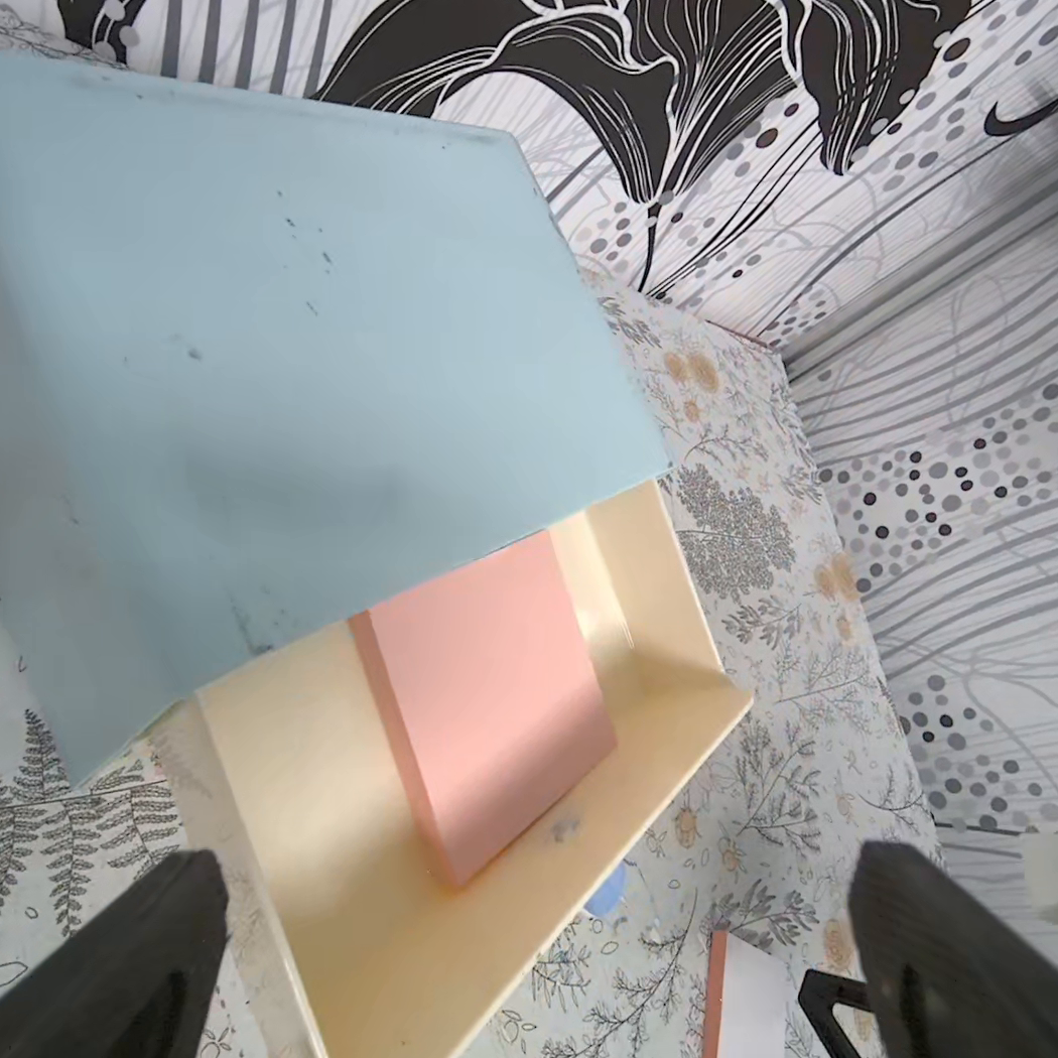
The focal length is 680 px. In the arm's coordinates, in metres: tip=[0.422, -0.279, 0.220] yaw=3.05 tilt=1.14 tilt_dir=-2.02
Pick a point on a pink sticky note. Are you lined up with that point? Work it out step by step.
Pink sticky note: at (472, 647)
Where the gripper would land if lowered vertically: (273, 900)
Offset right in the image ≈ 0.043 m
Offset up in the image ≈ 0.063 m
Image right, in the arm's axes = (cos(yaw), sin(yaw)) = (cos(3.05), sin(3.05)) = (-0.996, 0.091)
Image up, in the arm's axes = (-sin(yaw), cos(yaw)) = (-0.091, -0.996)
Move = offset right × image right + offset up × image up = 0.043 × (-0.996, 0.091) + 0.063 × (-0.091, -0.996) = (-0.049, -0.059) m
New position = tip + move = (0.422, -0.279) + (-0.049, -0.059) = (0.373, -0.338) m
Distance to move = √((-0.049)² + (-0.059)²) = 0.077 m
Lined up (within 0.02 m)? 0.077 ≥ 0.02, so no
